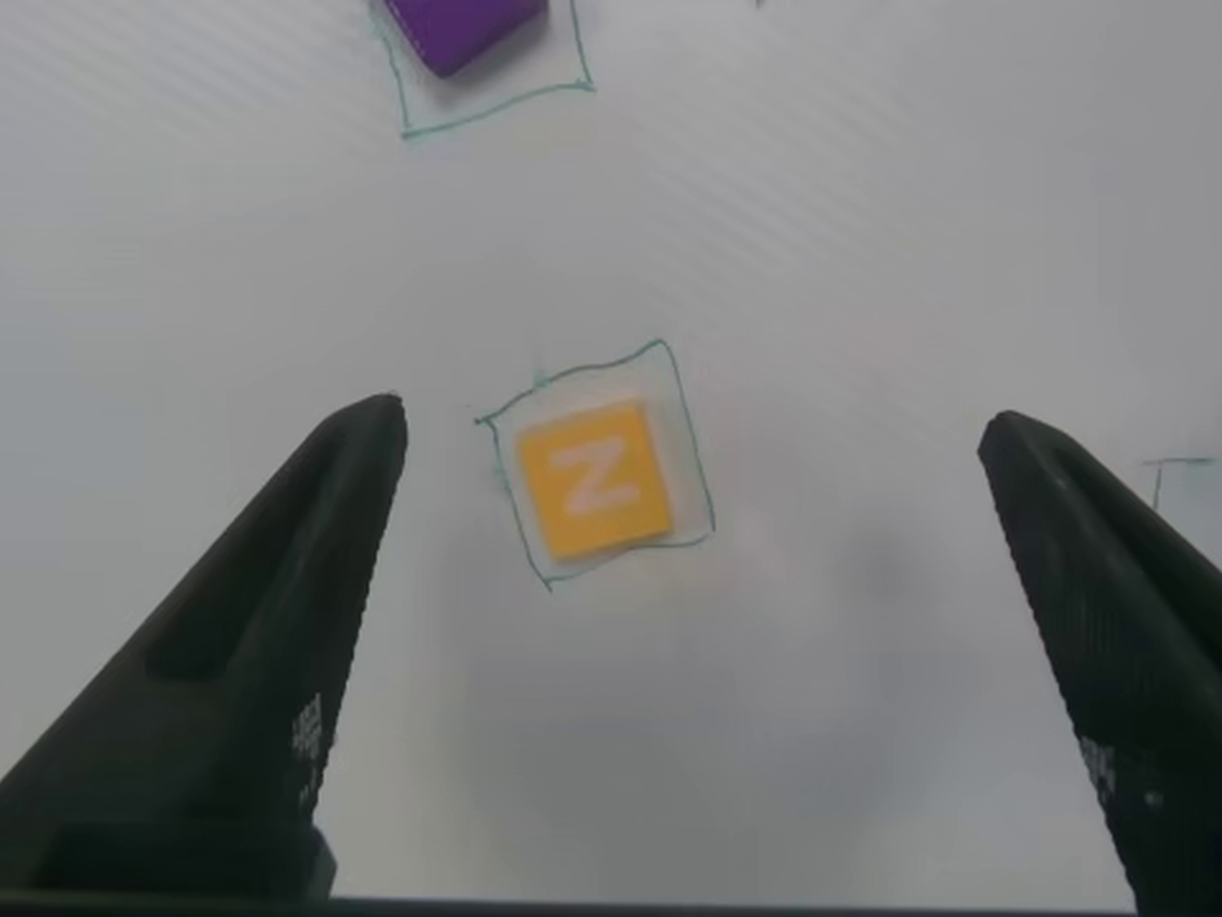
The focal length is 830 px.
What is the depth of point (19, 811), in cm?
6.6
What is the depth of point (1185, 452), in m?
0.20
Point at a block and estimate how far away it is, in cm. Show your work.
Location: (591, 469)
Edges: (576, 414), (612, 546)
Span in pixels = sqrt((612 - 576)^2 + (546 - 414)^2) = 137 px
Actual span: about 3.3 cm
Distance from the camera = focal length * actual span / span in pixels = 830 * 3.3 / 137 = 20.0 cm
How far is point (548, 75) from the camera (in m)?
0.19
